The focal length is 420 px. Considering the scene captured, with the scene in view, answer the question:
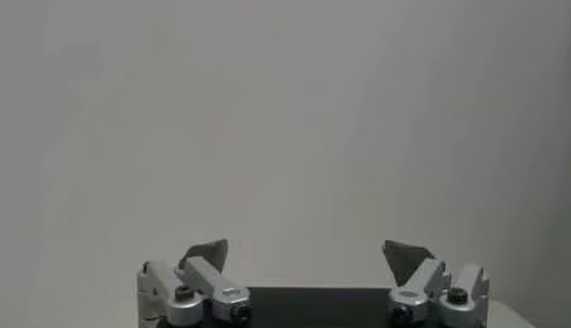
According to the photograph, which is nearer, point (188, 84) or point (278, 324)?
point (278, 324)

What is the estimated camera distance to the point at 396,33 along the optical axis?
547 millimetres

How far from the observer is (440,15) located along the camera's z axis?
0.547 m

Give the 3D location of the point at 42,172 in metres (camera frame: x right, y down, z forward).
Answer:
(-0.328, 0.012, 0.561)

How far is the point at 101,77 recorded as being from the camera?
21.37 inches

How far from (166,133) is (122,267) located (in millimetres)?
192

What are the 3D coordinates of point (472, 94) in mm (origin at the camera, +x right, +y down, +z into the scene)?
(253, -94, 560)

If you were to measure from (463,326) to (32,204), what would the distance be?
0.587m

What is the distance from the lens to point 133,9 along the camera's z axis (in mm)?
534

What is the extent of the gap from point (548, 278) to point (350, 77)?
40.4 cm

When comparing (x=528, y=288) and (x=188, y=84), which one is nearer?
(x=188, y=84)

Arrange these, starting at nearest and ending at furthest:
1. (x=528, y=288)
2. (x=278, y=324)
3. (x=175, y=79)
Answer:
(x=278, y=324)
(x=175, y=79)
(x=528, y=288)

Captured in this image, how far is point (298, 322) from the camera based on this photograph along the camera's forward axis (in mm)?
143

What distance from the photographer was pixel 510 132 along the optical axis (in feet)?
1.862

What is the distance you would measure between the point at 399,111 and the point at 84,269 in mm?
479

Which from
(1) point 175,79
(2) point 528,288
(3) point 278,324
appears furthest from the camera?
(2) point 528,288

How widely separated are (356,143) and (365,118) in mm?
36

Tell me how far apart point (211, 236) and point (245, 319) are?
43.6 centimetres

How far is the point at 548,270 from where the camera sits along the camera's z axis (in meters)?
0.591

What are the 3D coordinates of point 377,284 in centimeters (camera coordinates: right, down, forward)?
(12.8, 16.7, 58.1)

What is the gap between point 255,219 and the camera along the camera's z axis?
566mm

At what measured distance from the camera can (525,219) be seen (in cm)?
58.2
